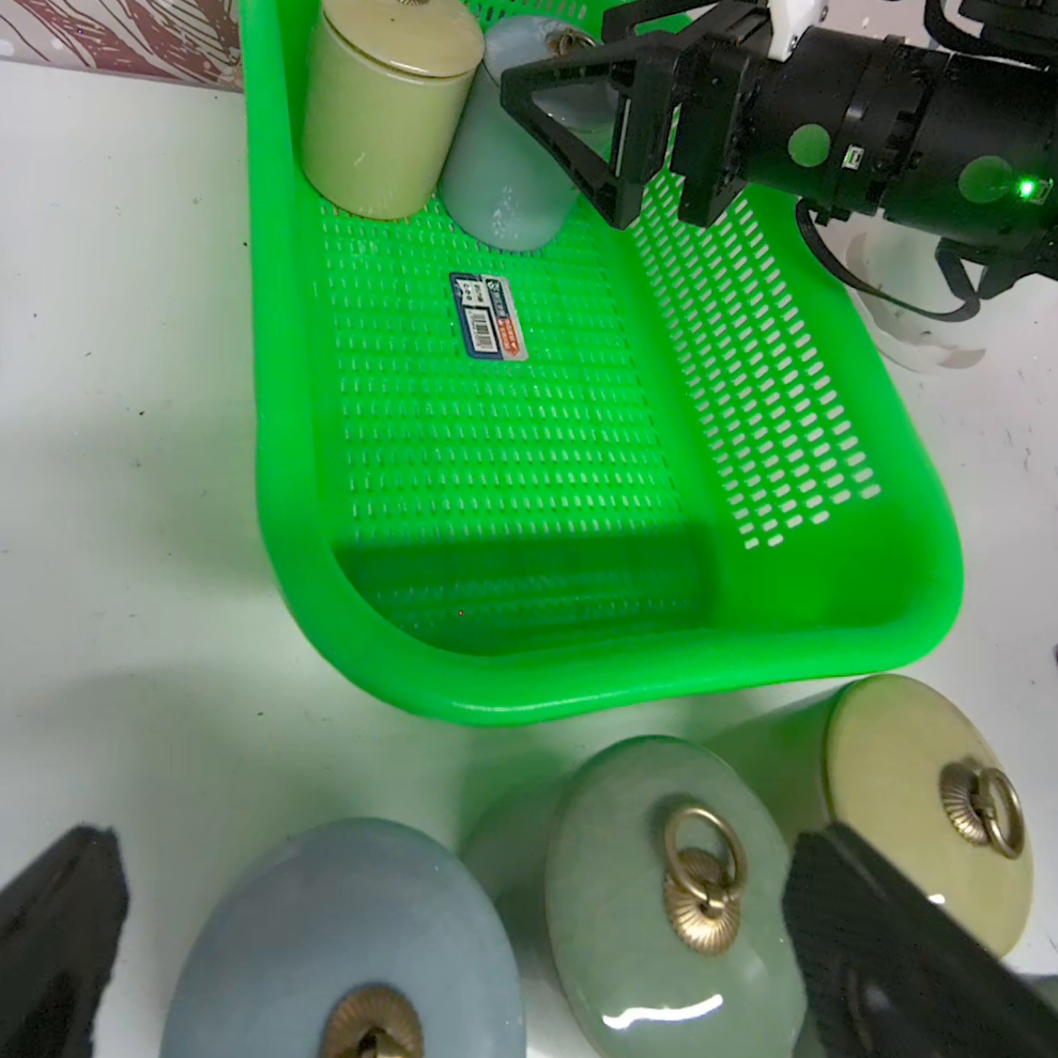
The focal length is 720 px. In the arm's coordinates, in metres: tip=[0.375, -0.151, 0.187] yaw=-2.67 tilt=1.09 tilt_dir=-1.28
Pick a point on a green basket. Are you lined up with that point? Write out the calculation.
Green basket: at (613, 695)
Spot straight below the gripper: (338, 896)
Error right in the picture ≈ 0.071 m
Error up in the picture ≈ 0.047 m
Picture right, in the arm's axes = (cos(yaw), sin(yaw)) = (cos(-2.67), sin(-2.67)) = (-0.891, -0.454)
Picture up, in the arm's axes = (-sin(yaw), cos(yaw)) = (0.454, -0.891)
Move = error right × picture right + error up × picture up = 0.071 × (-0.891, -0.454) + 0.047 × (0.454, -0.891) = (-0.042, -0.074) m
New position = tip + move = (0.375, -0.151) + (-0.042, -0.074) = (0.333, -0.225) m
Distance to move = √((-0.042)² + (-0.074)²) = 0.085 m
Lined up (within 0.02 m)? 0.085 ≥ 0.02, so no
